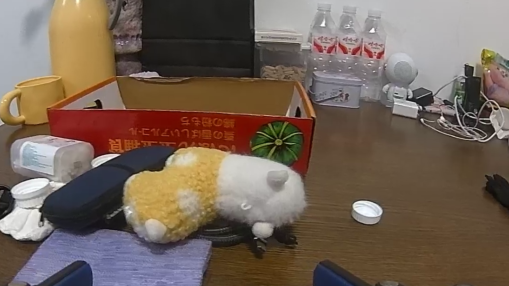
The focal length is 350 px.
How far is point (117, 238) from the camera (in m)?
0.266
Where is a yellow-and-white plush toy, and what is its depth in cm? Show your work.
Pixel: (204, 183)
Edge pixels: (123, 197), (304, 189)
Span in pixels = √((304 − 123)² + (197 − 189)²) = 181 px
Actual span ≈ 12.9 cm
Distance = focal length × actual span ÷ span in pixels = 350 × 12.9 ÷ 181 = 24.9 cm
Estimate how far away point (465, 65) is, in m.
0.661
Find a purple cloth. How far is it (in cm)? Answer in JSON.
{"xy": [144, 282], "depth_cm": 21.5}
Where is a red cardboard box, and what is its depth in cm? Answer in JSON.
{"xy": [255, 116], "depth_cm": 36.0}
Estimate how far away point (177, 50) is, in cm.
73.8
